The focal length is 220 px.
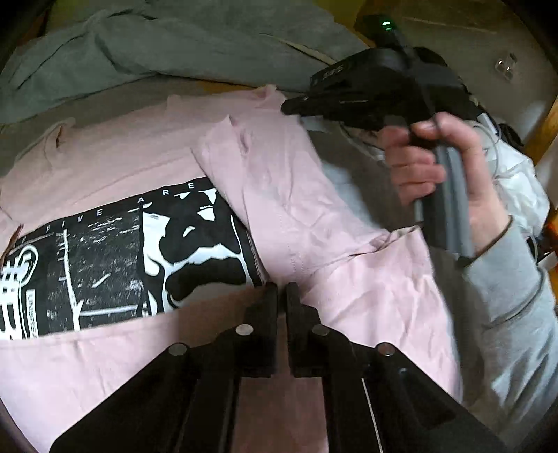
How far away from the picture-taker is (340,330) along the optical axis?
0.113 metres

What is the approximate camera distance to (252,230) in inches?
5.41

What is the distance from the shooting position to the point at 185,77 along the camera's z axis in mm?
272

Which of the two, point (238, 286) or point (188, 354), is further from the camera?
point (238, 286)

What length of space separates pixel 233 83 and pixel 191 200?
10.88 inches

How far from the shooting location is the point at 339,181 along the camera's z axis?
205mm

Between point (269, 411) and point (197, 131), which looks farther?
point (197, 131)

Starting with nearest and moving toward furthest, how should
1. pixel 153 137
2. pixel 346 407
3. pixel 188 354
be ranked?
pixel 346 407
pixel 188 354
pixel 153 137

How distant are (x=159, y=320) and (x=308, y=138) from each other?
8.39 inches

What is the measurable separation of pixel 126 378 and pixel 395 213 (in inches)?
10.41

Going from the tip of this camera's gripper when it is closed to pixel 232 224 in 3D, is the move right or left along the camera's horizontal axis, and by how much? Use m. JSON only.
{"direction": "left", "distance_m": 0.030}

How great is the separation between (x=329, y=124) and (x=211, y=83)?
0.669 feet

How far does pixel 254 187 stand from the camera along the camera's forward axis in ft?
0.507

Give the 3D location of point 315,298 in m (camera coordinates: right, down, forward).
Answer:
(0.023, 0.040, 0.124)

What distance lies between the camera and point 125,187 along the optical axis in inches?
4.94

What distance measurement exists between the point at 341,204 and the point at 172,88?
11.90 inches

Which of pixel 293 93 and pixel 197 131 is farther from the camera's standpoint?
pixel 293 93

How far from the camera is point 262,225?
0.464 feet

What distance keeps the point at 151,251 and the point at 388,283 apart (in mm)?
159

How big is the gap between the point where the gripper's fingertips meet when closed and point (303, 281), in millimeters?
17

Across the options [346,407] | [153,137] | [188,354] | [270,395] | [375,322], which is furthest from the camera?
[153,137]

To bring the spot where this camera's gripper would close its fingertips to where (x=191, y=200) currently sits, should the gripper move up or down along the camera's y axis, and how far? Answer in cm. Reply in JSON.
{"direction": "up", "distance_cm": 5.7}

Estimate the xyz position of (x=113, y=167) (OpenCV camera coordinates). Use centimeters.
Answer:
(-13.5, -5.4, 13.2)

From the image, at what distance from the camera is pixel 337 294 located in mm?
127

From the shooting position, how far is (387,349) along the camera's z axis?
0.063 metres

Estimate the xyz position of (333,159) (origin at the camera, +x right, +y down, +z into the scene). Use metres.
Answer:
(0.063, -0.083, 0.225)

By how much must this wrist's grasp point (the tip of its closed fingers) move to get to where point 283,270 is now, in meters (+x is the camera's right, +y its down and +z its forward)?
(0.004, -0.012, 0.001)
